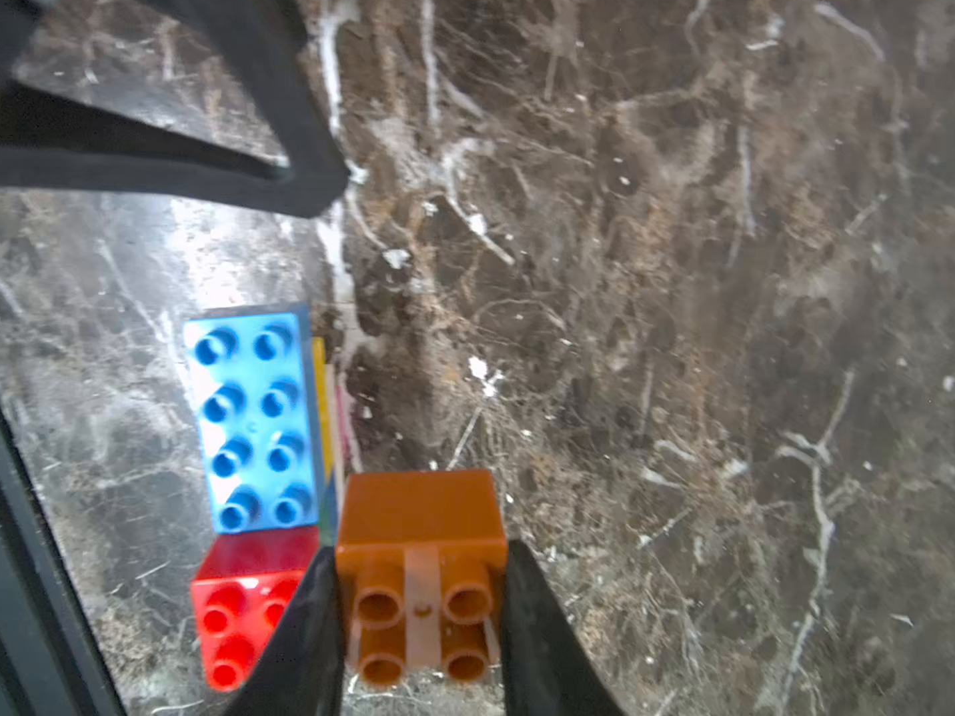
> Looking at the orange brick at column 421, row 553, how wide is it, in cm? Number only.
3.0
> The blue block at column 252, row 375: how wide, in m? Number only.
0.034
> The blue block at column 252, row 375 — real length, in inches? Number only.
2.5
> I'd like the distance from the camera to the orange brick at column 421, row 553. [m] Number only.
0.082
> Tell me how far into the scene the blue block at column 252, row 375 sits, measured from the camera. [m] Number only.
0.131
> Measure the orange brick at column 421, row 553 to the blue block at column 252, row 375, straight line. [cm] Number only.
7.3
